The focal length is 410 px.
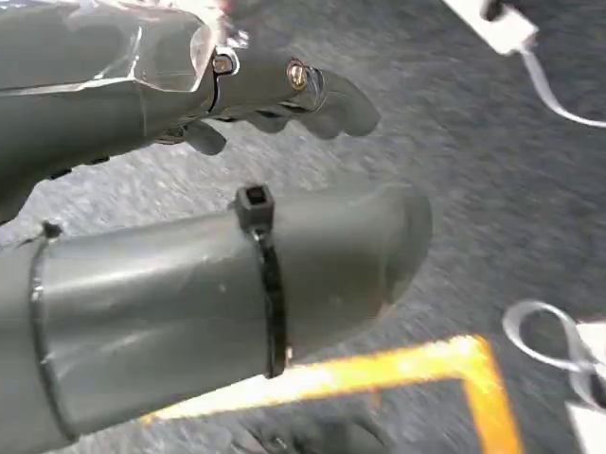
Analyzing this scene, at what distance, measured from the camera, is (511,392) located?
564 millimetres

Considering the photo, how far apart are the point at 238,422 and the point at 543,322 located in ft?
1.583

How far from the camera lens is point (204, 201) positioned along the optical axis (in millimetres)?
805

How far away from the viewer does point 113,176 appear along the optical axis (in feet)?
2.931

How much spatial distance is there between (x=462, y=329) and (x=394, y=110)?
0.394 meters

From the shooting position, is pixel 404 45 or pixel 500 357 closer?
pixel 500 357

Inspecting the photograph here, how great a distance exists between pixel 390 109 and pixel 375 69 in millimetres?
97

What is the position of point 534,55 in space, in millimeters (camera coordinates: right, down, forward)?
(382, -285, 695)

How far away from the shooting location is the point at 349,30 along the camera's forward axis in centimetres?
82.8

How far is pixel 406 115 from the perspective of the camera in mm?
734

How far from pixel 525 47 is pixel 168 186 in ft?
2.315

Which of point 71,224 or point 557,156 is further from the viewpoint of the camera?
point 71,224

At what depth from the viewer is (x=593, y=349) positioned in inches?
21.58

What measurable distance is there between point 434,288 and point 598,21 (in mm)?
509

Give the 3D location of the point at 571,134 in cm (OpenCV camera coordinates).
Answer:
(40.7, -14.0, 64.1)

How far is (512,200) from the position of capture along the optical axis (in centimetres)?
63.8

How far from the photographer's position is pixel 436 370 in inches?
23.54

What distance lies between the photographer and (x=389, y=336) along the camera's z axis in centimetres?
63.2

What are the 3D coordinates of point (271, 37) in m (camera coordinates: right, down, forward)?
(-0.071, -0.417, 0.887)

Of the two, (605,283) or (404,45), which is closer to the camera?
(605,283)
